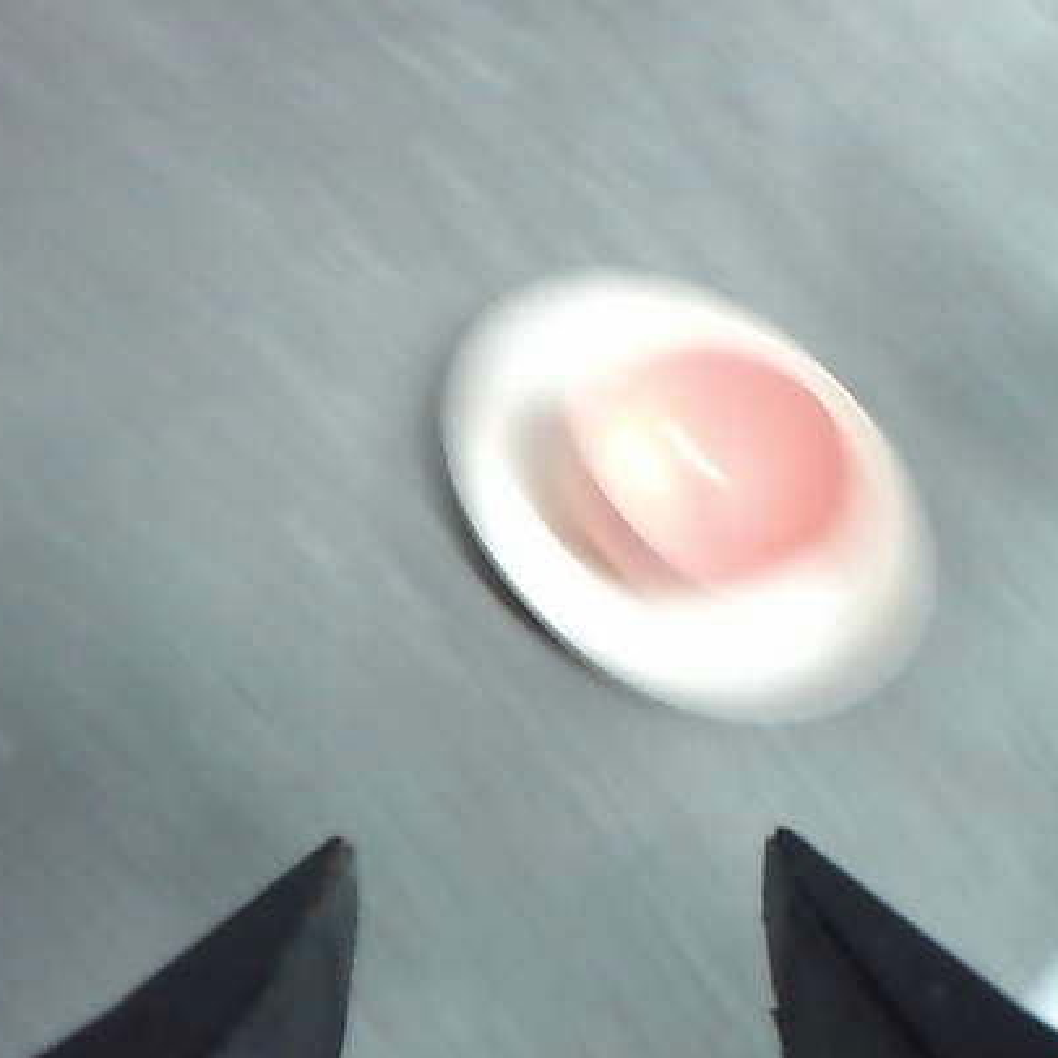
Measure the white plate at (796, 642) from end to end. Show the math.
Actual size ~ 23.2 cm
Edge pixels: (496, 307), (875, 686)
Size in the image = sqrt((875 - 496)**2 + (686 - 307)**2) = 536 px
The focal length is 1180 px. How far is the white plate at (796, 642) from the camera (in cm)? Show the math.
Depth = focal length * actual size / size in the image = 1180 * 23.2 / 536 = 51.1 cm
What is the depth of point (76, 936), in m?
0.344
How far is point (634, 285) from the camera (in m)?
0.561
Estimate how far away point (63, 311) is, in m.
0.448
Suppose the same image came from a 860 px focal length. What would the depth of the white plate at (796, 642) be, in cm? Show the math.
Depth = focal length * actual size / size in the image = 860 * 23.2 / 536 = 37.2 cm
